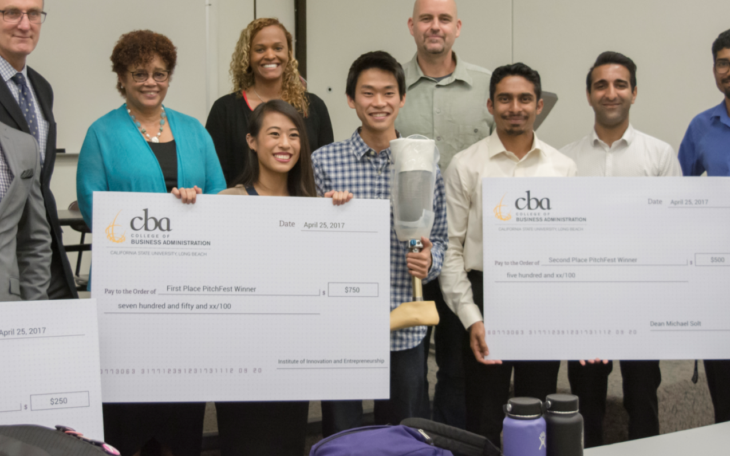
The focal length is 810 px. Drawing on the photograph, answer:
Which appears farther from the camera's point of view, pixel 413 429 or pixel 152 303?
pixel 152 303

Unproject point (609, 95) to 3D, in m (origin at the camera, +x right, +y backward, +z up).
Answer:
(0.91, -3.07, 0.49)

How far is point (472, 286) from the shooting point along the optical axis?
286 centimetres

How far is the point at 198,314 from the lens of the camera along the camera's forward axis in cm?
231

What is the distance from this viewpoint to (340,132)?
20.2ft

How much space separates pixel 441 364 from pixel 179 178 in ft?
4.03

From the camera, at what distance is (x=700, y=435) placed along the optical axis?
88.0 inches

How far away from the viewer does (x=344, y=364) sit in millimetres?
2386

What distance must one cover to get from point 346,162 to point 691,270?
3.85 feet

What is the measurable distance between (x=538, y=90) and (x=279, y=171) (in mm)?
1025

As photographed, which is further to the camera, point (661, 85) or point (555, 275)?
point (661, 85)

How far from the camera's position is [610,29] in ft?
17.4

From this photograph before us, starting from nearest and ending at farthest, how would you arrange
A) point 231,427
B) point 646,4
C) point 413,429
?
1. point 413,429
2. point 231,427
3. point 646,4

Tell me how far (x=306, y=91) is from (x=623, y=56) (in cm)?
126

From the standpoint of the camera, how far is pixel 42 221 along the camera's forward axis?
94.9 inches

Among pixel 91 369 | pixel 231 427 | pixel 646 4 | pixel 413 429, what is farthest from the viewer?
pixel 646 4

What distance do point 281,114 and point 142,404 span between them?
1.11 meters

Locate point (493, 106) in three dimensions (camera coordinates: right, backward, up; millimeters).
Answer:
(460, -2951, 440)

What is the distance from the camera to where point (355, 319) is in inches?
94.4

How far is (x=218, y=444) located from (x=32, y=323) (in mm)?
1876

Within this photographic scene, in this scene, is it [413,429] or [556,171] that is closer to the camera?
[413,429]

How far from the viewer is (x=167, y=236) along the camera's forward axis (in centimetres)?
230

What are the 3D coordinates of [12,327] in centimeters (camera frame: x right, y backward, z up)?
(-88, -199, -25)
